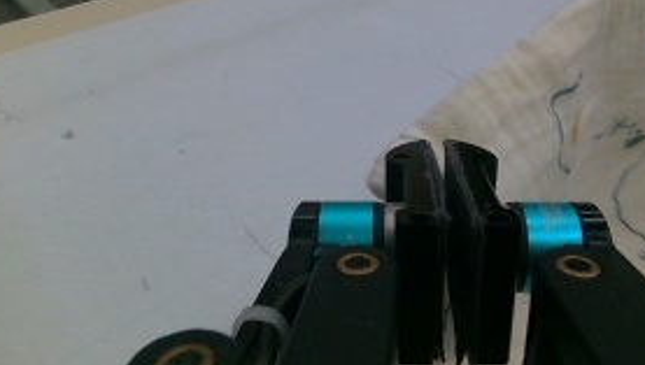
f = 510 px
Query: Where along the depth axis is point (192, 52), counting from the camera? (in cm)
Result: 30.8 cm
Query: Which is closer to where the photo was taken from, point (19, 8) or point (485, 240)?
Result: point (485, 240)
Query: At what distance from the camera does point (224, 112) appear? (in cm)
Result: 27.0 cm
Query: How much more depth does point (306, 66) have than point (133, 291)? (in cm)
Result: 9.2 cm
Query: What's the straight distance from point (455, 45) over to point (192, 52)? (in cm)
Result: 15.9 cm
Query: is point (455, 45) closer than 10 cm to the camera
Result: no
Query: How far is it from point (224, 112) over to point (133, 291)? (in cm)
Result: 10.5 cm
